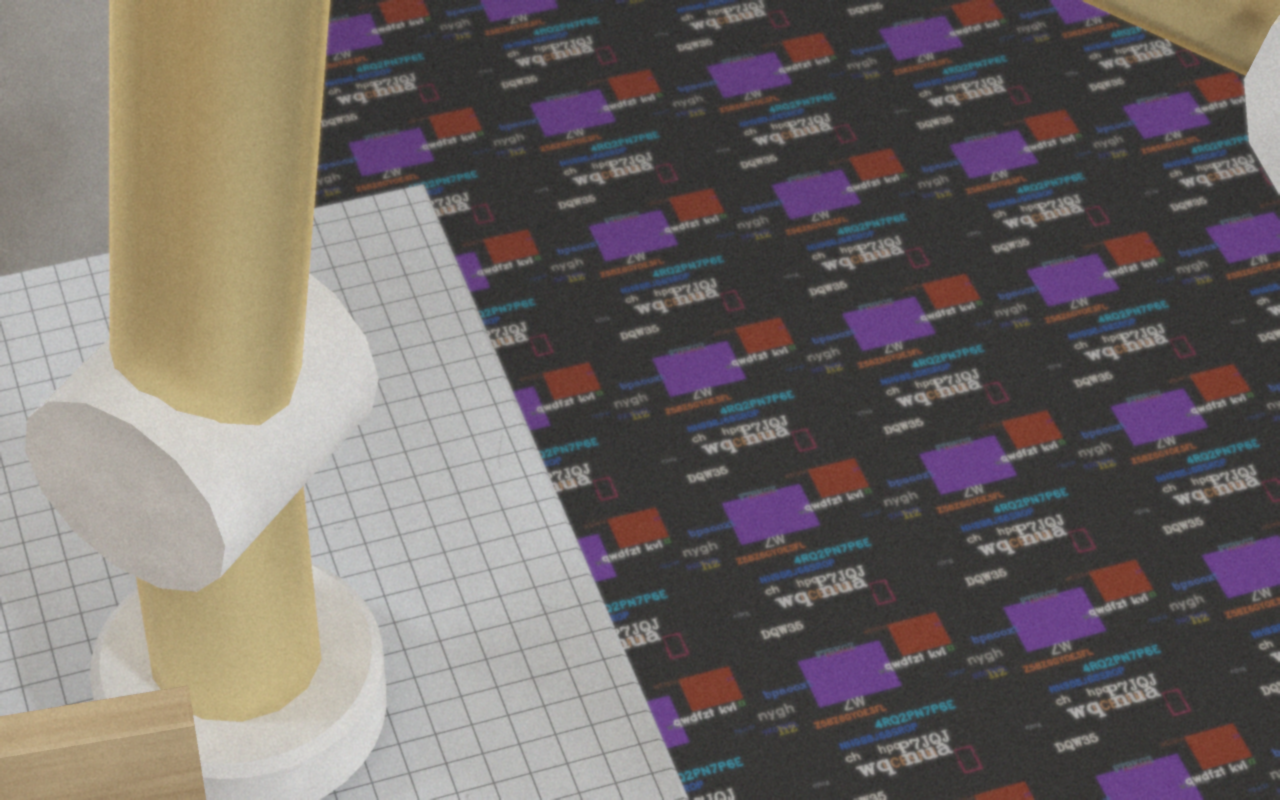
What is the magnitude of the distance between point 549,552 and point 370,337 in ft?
0.479

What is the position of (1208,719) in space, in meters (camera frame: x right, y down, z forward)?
(0.390, 0.219, 2.088)

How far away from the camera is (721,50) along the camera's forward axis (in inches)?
101.40

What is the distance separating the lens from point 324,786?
114.0 cm

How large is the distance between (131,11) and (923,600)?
1.349 m

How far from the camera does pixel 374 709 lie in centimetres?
115.0

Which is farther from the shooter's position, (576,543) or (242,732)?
(576,543)

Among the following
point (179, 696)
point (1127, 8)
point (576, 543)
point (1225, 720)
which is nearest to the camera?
point (1127, 8)

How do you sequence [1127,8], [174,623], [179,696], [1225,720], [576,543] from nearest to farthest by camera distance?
[1127,8] < [179,696] < [174,623] < [576,543] < [1225,720]

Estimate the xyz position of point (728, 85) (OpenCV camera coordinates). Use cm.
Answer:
(7.4, -26.3, 254.4)

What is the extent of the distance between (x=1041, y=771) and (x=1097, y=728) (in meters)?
0.056

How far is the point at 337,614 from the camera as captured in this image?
116.6cm

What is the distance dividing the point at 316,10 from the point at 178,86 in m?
0.046

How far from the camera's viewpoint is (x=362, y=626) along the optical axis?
1.162 metres

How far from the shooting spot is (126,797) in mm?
827

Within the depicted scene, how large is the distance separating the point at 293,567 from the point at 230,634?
0.110 feet

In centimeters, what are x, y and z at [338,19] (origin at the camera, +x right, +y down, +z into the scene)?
(-25.7, -32.5, 259.8)

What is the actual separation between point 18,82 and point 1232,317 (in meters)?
1.046

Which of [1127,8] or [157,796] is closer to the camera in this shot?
[1127,8]

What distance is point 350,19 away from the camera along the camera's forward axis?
8.525 feet

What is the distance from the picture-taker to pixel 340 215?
4.501 ft

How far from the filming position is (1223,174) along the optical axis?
8.118ft

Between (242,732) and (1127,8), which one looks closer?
(1127,8)
